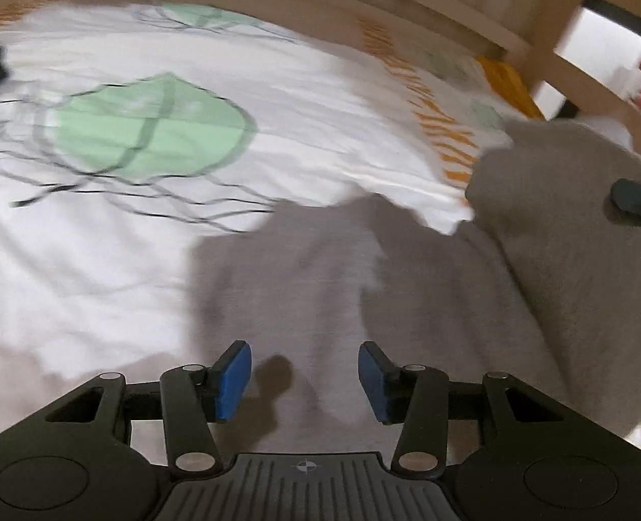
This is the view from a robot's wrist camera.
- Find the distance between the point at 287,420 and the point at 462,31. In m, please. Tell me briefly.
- Estimated: 1.239m.
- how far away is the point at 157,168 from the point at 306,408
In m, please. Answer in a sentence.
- My estimate is 0.232m.
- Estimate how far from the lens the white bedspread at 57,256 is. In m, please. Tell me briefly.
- Close to 0.197m.
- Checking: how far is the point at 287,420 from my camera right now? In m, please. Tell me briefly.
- Maybe 0.172m.
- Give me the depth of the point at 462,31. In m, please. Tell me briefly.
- Estimated at 0.977m.
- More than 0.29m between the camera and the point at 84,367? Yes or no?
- No.
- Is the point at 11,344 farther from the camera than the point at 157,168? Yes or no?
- No.
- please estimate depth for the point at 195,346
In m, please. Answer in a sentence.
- The depth is 0.195m.
